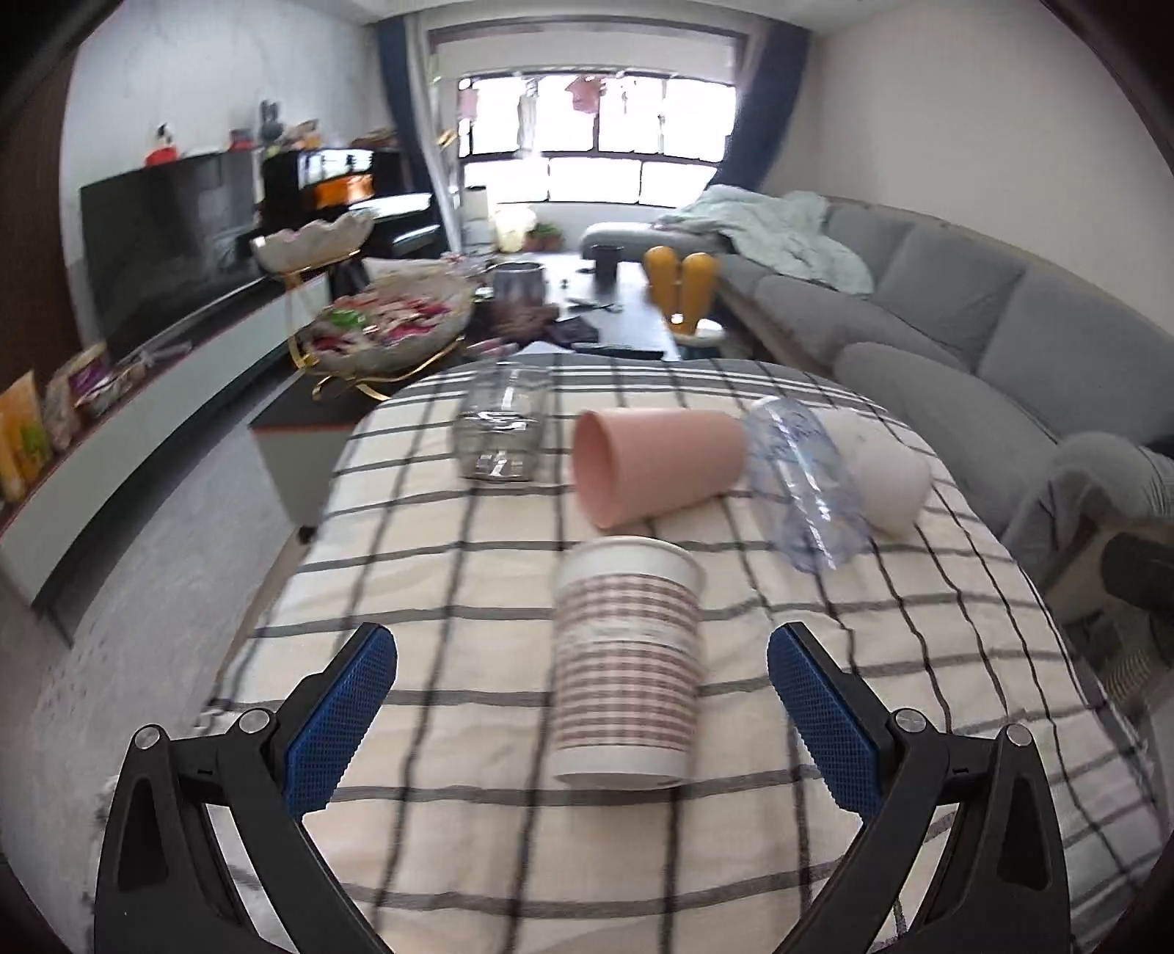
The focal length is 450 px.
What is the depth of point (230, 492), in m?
1.074
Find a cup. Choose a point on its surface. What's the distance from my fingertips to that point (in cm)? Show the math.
Where the fingertips would meet: at (582, 616), depth ≈ 13.1 cm
Cup: at (642, 461), depth ≈ 25.3 cm
Ahead = object depth - fingertip depth = 25.3 - 13.1 = 12.2 cm
Right of the fingertips ≈ 3.4 cm
Down from the fingertips ≈ -5.6 cm
Straight-line distance = √(ahead² + right² + down²) = √(12.2² + 3.4² + (-5.6)²) = 13.8 cm
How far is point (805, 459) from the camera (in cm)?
25.5
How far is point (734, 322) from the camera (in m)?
2.067
